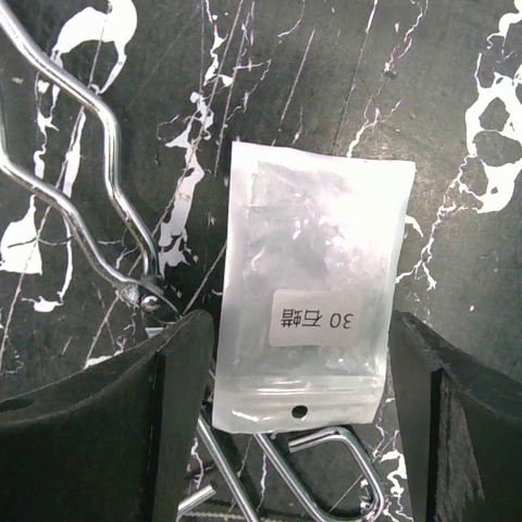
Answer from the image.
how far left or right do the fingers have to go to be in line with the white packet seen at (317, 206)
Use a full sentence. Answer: Measured left/right from the fingertips, the white packet seen at (317, 206) sits 6 mm to the right.
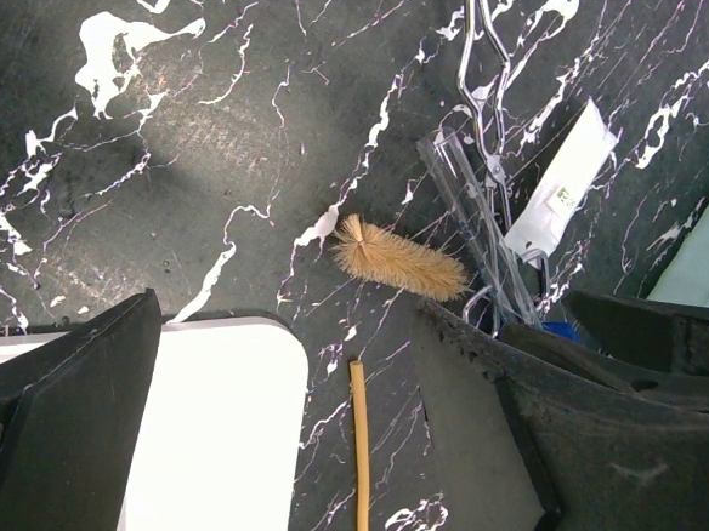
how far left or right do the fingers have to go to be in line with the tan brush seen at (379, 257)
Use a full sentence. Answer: Measured left/right from the fingertips, the tan brush seen at (379, 257) sits 46 mm to the right.
